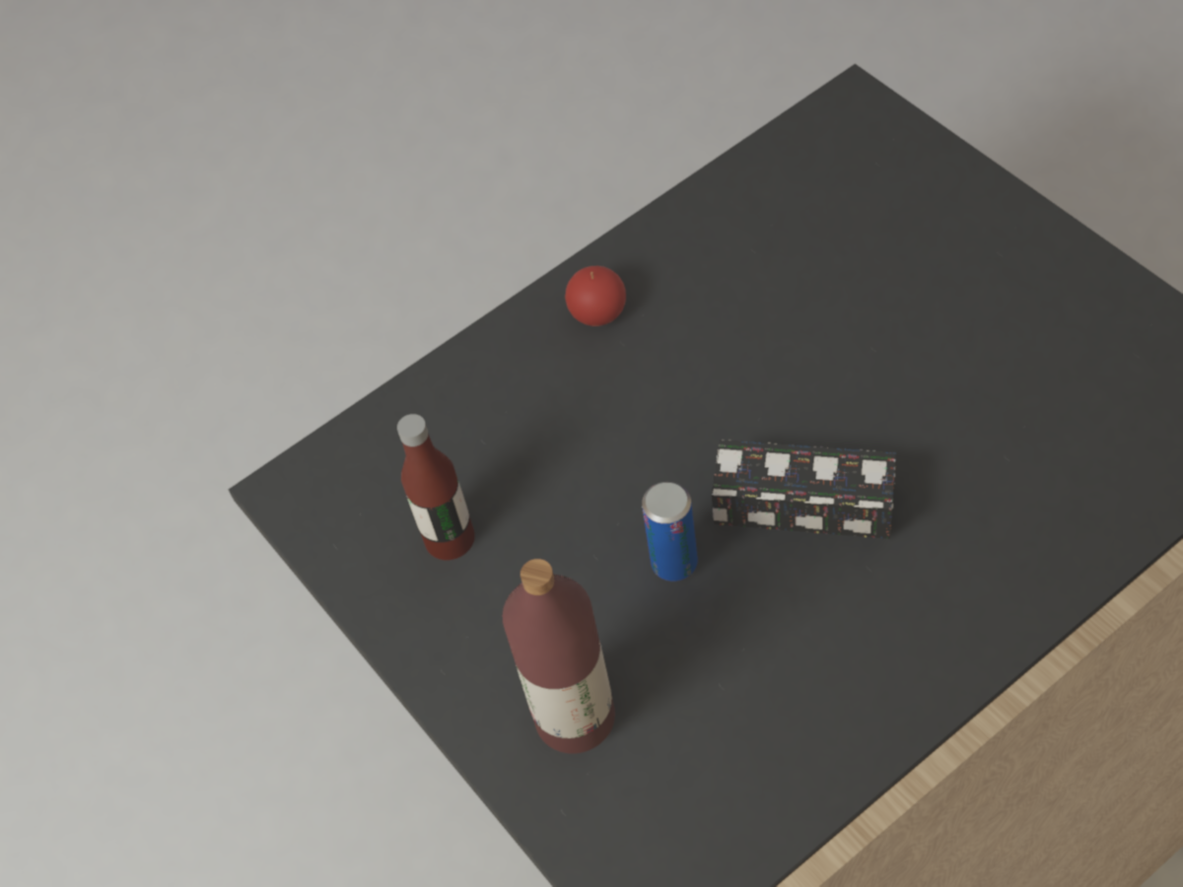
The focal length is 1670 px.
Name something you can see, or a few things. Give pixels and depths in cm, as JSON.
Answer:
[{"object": "can", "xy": [670, 530], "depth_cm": 180.2}]

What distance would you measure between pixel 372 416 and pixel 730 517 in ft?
1.565

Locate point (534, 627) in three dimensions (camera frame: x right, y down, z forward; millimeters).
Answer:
(-54, 175, 1588)

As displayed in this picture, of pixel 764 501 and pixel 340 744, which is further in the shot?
pixel 340 744

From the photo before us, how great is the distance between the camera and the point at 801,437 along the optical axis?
1.989 metres

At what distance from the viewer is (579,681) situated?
1663mm

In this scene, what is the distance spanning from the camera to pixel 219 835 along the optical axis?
2495 mm

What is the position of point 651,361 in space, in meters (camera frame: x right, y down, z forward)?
(0.074, -0.102, 2.078)

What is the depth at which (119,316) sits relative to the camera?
3.102 metres

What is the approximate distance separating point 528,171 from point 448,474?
4.834 ft

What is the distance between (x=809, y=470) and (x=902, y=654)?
230mm

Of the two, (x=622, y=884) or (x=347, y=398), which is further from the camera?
(x=347, y=398)

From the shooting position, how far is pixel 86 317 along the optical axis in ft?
10.202

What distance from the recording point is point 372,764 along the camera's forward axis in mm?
2533

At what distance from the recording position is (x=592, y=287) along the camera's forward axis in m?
2.066

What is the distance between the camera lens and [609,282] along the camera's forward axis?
207.2 cm

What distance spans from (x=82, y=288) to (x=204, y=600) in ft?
2.519

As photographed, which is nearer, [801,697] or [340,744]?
[801,697]
